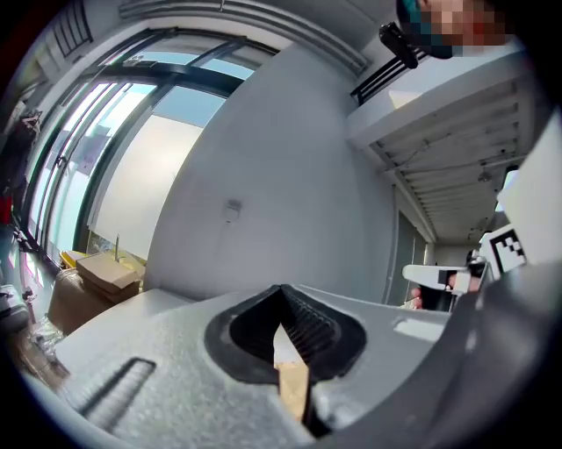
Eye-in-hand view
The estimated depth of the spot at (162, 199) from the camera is 30.7 inches.
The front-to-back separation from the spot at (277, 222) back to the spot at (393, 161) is 24.1 inches.
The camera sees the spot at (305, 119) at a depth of 39.1 inches.
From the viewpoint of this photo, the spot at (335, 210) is 40.6 inches away.
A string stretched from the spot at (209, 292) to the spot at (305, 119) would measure 58.0 inches.
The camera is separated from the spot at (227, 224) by 27.9 inches.
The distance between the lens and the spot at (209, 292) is 24.5 inches.
